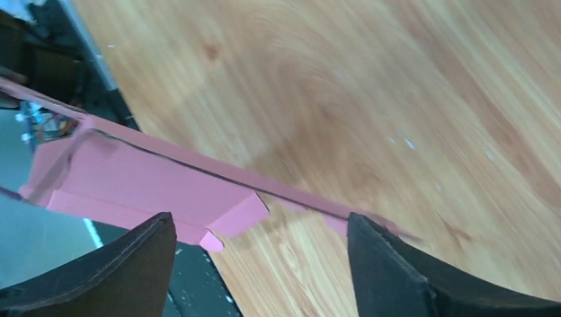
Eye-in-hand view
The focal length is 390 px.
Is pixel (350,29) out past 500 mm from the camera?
no

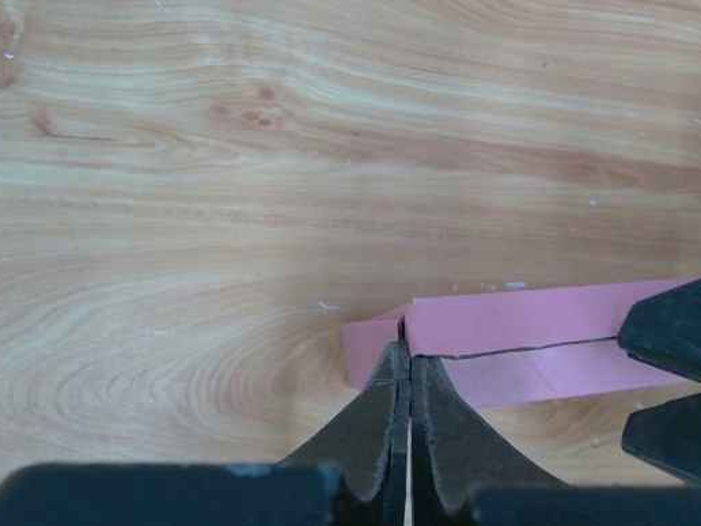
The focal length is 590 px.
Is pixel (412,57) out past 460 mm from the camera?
no

